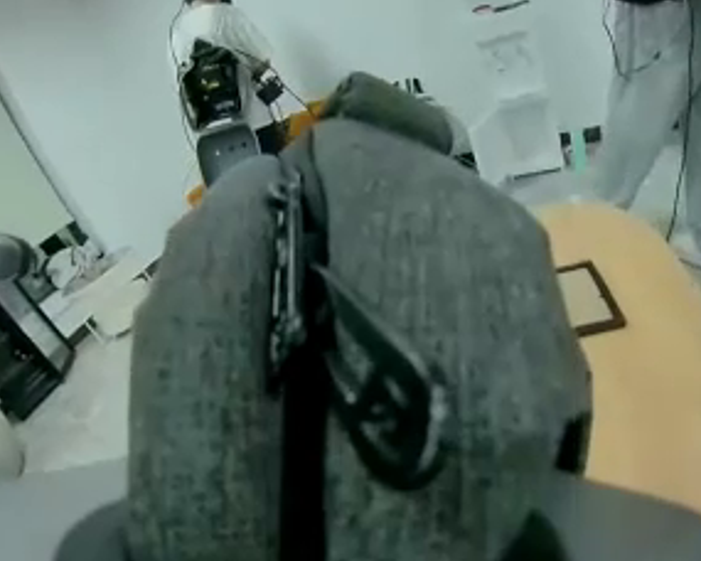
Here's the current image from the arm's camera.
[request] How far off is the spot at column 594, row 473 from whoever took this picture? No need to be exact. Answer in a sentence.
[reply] The camera sees the spot at column 594, row 473 at a depth of 31 cm.
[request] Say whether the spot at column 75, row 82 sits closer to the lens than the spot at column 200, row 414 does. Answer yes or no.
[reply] no
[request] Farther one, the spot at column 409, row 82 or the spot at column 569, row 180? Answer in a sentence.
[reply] Comparing how far the spot at column 409, row 82 and the spot at column 569, row 180 are from the camera, the farther is the spot at column 409, row 82.
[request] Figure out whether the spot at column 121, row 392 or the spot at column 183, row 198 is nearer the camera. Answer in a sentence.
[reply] Of the spot at column 183, row 198 and the spot at column 121, row 392, the shallower in depth is the spot at column 121, row 392.
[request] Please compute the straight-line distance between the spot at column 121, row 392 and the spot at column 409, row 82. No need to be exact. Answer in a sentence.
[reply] The distance from the spot at column 121, row 392 to the spot at column 409, row 82 is 209 cm.
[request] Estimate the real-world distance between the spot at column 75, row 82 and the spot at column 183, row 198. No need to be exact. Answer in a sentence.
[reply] A string stretched from the spot at column 75, row 82 to the spot at column 183, row 198 would measure 120 cm.
